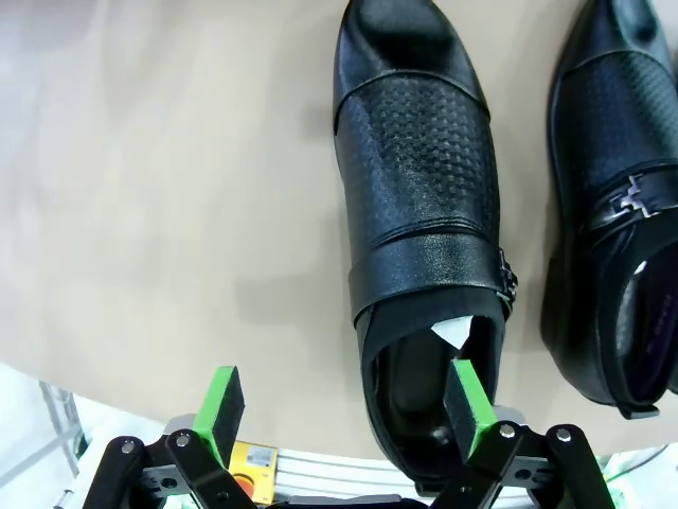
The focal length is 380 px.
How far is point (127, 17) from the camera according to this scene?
0.195m

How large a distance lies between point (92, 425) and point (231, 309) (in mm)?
414

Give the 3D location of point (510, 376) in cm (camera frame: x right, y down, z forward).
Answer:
(12.7, 8.7, 25.8)

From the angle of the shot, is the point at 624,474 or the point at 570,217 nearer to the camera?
the point at 570,217

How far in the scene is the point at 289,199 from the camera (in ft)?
0.749

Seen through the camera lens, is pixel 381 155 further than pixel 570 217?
No

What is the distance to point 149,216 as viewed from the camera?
0.769 feet

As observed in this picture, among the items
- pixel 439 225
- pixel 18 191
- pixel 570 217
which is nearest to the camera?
pixel 439 225

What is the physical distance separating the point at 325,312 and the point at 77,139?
0.216 meters

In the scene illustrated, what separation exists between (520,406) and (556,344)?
8.5 centimetres

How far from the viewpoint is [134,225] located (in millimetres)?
237

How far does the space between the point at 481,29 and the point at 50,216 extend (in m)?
0.330

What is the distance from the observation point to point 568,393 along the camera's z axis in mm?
263

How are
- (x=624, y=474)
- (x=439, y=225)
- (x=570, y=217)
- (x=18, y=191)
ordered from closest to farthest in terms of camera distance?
(x=439, y=225) → (x=570, y=217) → (x=18, y=191) → (x=624, y=474)

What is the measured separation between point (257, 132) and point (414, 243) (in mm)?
124

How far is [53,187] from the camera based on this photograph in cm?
23.0

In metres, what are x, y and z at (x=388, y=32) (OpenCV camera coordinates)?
(0.025, -0.114, 0.168)

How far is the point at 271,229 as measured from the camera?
0.234 m

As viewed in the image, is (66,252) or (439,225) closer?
(439,225)

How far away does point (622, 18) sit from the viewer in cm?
15.0

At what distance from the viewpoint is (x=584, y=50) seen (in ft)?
0.556

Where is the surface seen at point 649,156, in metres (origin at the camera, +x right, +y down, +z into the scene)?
(0.157, -0.053, 0.144)

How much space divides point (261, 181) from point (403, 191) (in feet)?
0.333
